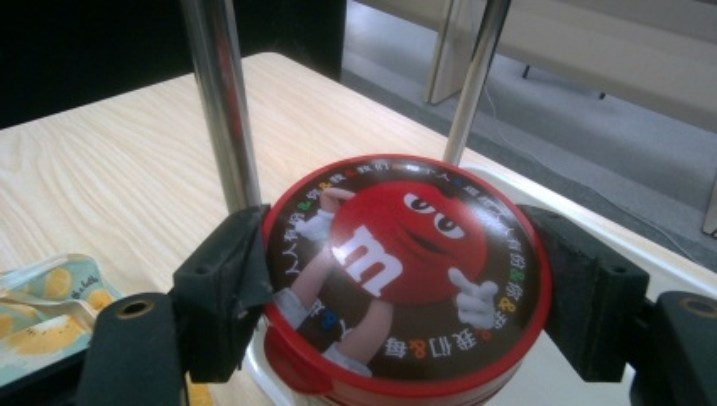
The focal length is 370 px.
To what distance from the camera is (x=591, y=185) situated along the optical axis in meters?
1.308

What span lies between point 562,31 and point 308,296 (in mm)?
1016

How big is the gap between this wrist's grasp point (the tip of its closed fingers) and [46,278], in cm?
24.5

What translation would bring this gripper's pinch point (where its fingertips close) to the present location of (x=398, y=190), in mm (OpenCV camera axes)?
(1, -10, -19)

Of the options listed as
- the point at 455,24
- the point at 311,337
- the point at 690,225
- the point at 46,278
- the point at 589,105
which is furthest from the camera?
the point at 589,105

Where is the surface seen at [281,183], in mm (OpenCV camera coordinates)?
(-72, -18, 350)

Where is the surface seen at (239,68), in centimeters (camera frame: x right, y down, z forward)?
(-3.1, -3.5, 9.5)

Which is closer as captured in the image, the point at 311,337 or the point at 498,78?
the point at 311,337

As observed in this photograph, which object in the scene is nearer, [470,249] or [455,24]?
[470,249]

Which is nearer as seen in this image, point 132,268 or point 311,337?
point 311,337

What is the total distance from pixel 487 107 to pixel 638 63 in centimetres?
88.5

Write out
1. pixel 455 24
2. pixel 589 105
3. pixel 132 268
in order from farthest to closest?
1. pixel 589 105
2. pixel 455 24
3. pixel 132 268

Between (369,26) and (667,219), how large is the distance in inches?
71.65

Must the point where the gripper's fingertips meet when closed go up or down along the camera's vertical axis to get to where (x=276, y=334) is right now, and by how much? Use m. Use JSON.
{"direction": "down", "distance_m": 0.019}

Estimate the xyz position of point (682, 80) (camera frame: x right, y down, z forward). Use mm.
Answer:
(649, -245, 730)

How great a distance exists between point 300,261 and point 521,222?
5.4 centimetres

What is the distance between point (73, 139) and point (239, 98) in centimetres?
37.7

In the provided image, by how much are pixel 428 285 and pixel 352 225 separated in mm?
22

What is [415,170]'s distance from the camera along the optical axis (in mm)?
100

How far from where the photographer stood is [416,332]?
0.229 ft

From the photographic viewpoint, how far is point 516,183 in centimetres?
26.6

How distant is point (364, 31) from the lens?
219.4cm

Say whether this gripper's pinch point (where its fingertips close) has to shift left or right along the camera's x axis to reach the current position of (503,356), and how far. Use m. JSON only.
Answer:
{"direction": "right", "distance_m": 0.018}

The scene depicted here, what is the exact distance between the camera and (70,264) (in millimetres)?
234

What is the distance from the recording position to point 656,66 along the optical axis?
2.460ft

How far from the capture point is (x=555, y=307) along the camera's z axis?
0.267ft

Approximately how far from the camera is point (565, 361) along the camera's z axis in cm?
24.4
